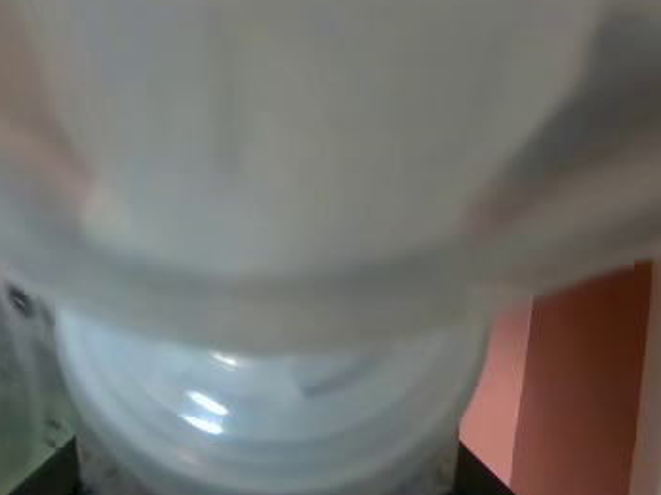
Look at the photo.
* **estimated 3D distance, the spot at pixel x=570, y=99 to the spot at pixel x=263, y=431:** 199 mm
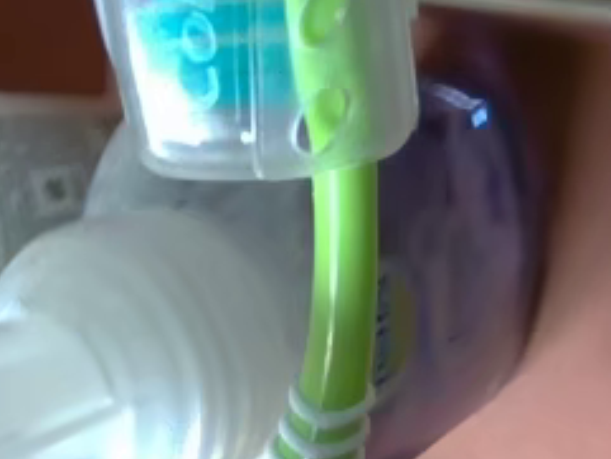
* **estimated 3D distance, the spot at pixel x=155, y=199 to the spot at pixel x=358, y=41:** 53 mm
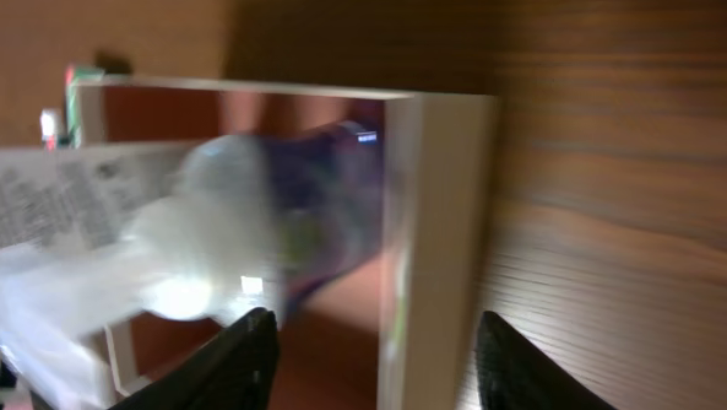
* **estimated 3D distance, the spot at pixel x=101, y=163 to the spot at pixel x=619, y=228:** 223 mm
